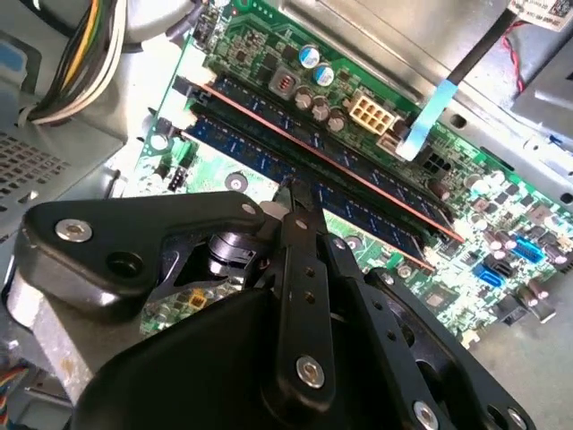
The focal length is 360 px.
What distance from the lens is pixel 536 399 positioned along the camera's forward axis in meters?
0.196

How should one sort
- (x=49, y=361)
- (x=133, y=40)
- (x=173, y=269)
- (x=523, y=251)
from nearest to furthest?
(x=49, y=361) < (x=173, y=269) < (x=133, y=40) < (x=523, y=251)

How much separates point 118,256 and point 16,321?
0.96 inches

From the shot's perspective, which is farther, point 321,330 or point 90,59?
point 90,59

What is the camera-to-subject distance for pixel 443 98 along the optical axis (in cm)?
14.9

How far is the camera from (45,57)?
0.537 ft

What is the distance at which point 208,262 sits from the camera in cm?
10.6

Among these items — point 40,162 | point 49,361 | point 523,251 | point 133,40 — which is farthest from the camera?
point 523,251

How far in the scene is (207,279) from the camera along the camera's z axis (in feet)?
0.342

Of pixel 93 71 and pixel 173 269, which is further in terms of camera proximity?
pixel 93 71

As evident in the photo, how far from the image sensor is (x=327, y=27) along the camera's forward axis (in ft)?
0.518

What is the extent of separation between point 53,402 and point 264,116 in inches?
8.16

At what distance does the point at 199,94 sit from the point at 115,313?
0.358ft

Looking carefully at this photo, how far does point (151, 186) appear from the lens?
0.187 metres

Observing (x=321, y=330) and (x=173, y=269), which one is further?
(x=173, y=269)

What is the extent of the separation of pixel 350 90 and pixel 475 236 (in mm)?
113

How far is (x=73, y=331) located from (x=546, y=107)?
0.631 feet

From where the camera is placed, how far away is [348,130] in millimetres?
167

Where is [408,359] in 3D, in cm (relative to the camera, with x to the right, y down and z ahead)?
(2.7, 3.2, 7.7)

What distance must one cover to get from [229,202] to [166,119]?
0.220ft

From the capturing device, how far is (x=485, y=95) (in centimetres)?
17.9

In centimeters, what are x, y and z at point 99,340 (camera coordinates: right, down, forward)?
(-3.3, 2.3, 6.3)

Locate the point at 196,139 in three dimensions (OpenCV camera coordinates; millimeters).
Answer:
(-37, -31, 145)
